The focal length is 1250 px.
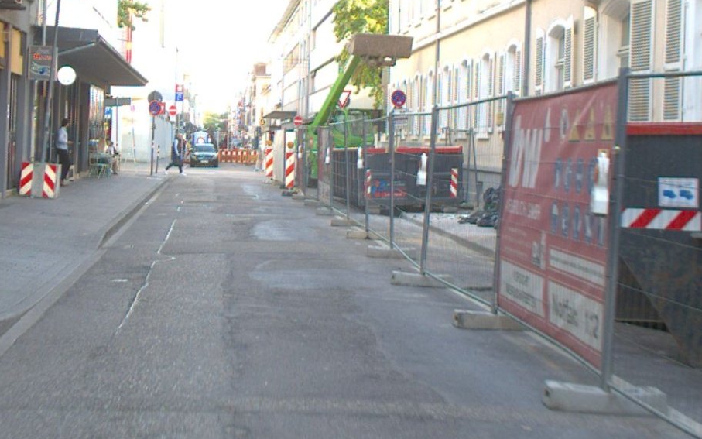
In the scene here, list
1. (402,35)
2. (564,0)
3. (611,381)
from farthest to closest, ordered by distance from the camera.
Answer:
(402,35) > (564,0) > (611,381)

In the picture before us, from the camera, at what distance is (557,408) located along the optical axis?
7.57 metres

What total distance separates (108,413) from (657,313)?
7015 mm

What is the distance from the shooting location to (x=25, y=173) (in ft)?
92.2

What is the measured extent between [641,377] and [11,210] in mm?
15900

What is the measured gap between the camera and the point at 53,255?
16.8 metres

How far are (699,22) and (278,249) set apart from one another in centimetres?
728

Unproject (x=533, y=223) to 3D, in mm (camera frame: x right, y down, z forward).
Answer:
(1449, 21, 10149)

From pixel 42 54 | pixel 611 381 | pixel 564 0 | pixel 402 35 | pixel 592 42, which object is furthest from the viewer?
pixel 402 35

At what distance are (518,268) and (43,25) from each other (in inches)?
830

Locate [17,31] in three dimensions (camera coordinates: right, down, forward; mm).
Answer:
(-7417, -3974, 27145)

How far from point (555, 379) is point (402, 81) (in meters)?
41.0

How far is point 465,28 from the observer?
3679 centimetres

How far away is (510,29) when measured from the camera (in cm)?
3123

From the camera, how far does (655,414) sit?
7.54 metres

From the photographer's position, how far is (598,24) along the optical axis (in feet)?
77.8

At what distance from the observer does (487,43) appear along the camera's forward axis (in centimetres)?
3365

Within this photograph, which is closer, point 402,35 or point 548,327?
point 548,327

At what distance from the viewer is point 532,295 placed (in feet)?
33.6

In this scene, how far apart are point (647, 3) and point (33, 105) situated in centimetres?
1496

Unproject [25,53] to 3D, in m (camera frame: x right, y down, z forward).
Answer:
(-7.56, -3.66, 28.39)

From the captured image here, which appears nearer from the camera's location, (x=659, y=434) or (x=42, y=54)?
(x=659, y=434)

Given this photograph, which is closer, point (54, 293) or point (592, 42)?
point (54, 293)
